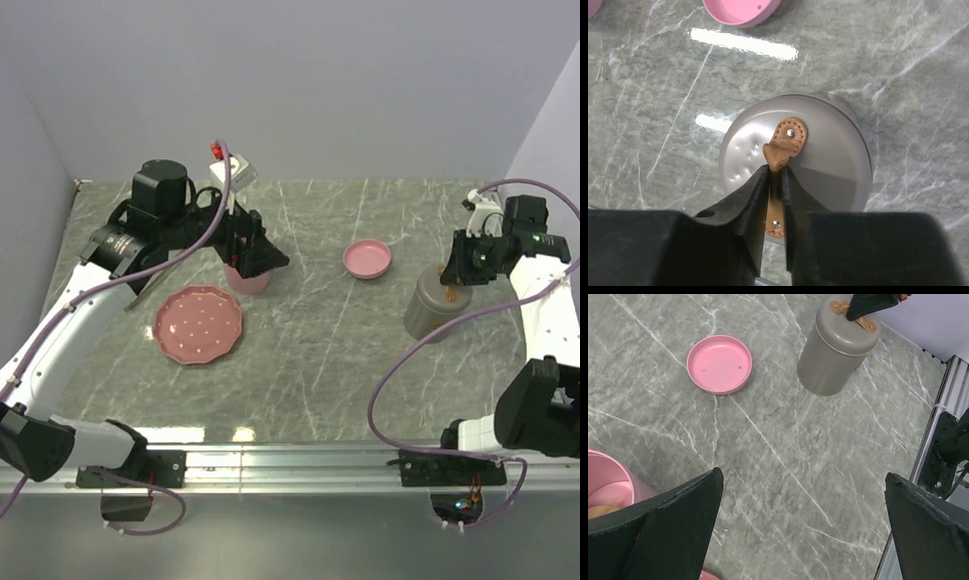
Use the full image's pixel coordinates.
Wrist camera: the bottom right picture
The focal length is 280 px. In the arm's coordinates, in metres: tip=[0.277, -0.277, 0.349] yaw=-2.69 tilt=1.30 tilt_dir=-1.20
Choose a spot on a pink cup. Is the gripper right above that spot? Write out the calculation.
Pink cup: pixel (605, 475)
Going straight down, the gripper lands at: (751, 536)
Offset right in the image ≈ -0.198 m
Offset up in the image ≈ 0.060 m
Image right, in the arm's axes = (cos(yaw), sin(yaw)) = (cos(-2.69), sin(-2.69)) = (-0.900, -0.436)
Image up, in the arm's axes = (-sin(yaw), cos(yaw)) = (0.436, -0.900)
Move = offset right × image right + offset up × image up = -0.198 × (-0.900, -0.436) + 0.060 × (0.436, -0.900) = (0.204, 0.032) m
Target = tip + move = (0.277, -0.277) + (0.204, 0.032) = (0.481, -0.245) m
Length of the move = √(0.204² + 0.032²) = 0.206 m
Lined up (within 0.02 m)? 0.206 ≥ 0.02, so no
